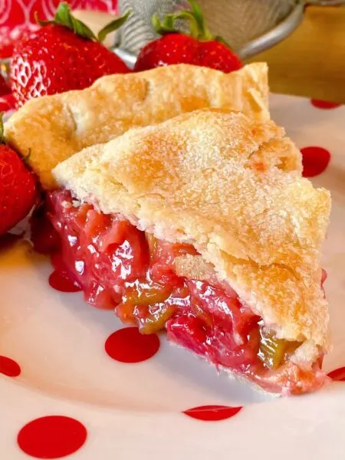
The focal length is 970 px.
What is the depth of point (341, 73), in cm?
45.1
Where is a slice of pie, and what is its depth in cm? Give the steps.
Pixel: (202, 243)
Opposite edges: (85, 149), (326, 342)
Apparent size = sqrt((326 - 85)^2 + (342 - 149)^2) = 309 px
Real size ≈ 9.1 cm
Depth = focal length * real size / apparent size = 970 * 9.1 / 309 = 28.6 cm
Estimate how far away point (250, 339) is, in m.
0.271
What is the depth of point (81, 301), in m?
0.303
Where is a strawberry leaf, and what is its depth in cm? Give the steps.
Pixel: (113, 26)
Opposite edges: (98, 38), (131, 11)
Apparent size = sqrt((131 - 98)^2 + (38 - 11)^2) = 43 px
Real size ≈ 1.6 cm
Depth = focal length * real size / apparent size = 970 * 1.6 / 43 = 36.1 cm
